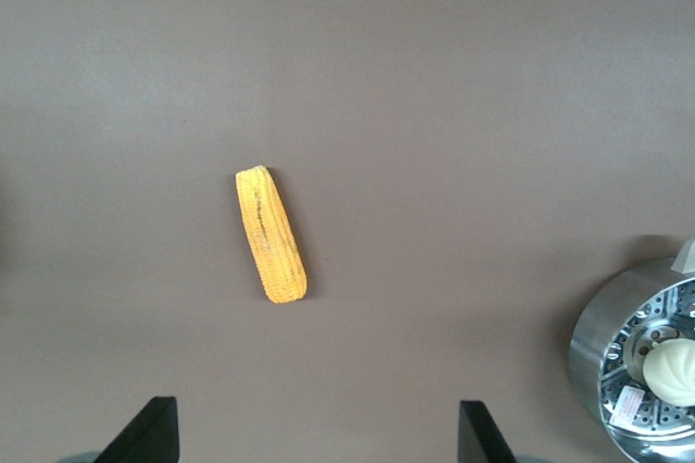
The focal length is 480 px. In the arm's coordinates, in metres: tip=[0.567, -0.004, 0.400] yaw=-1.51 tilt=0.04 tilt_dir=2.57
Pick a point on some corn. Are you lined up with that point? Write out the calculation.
Corn: pixel (271, 235)
Where the gripper would land: (349, 238)
Offset right in the image ≈ -0.082 m
Offset up in the image ≈ 0.011 m
Image right, in the arm's axes = (cos(yaw), sin(yaw)) = (cos(-1.51), sin(-1.51)) = (0.061, -0.998)
Image up, in the arm's axes = (-sin(yaw), cos(yaw)) = (0.998, 0.061)
Move = offset right × image right + offset up × image up = -0.082 × (0.061, -0.998) + 0.011 × (0.998, 0.061) = (0.006, 0.083) m
Target = tip + move = (0.567, -0.004) + (0.006, 0.083) = (0.573, 0.079) m
Length of the move = √(0.006² + 0.083²) = 0.083 m
Lined up (within 0.02 m)? 0.083 ≥ 0.02, so no
